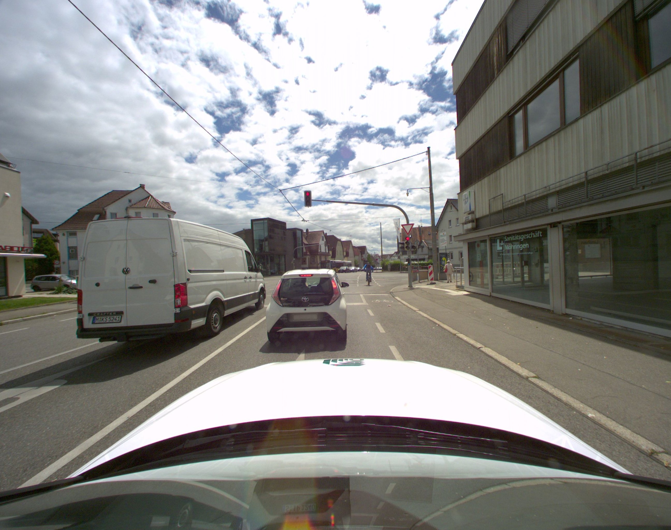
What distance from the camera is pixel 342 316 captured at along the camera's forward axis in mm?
4882

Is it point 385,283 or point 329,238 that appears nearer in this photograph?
point 385,283

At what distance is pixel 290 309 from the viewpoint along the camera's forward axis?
16.0 ft

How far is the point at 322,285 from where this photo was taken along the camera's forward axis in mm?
5081

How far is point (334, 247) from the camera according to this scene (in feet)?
250

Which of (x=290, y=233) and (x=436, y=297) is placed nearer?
(x=436, y=297)

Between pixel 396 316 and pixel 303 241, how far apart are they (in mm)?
55492

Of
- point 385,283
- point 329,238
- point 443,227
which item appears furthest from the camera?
point 329,238

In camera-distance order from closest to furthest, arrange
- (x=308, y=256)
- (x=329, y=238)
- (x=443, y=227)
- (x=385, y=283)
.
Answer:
(x=385, y=283)
(x=443, y=227)
(x=308, y=256)
(x=329, y=238)

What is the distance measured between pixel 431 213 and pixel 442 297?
14.8m

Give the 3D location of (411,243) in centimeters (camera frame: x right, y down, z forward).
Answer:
(2250, -623, 7861)

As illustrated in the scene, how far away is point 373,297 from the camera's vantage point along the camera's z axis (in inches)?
470

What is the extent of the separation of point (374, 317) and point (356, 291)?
7.30m

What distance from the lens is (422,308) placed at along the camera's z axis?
28.0ft

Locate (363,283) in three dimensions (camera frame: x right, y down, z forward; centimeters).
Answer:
(200, 167, 2166)

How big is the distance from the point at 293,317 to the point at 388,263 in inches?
1768

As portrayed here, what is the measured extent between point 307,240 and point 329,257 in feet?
41.8

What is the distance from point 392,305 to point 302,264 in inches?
2110

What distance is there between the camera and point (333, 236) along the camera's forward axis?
79639mm

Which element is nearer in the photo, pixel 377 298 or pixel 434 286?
pixel 377 298

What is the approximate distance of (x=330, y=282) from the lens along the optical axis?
528 cm

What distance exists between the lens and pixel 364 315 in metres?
7.60

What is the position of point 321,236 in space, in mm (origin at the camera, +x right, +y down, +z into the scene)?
(-4892, -6789, 64279)
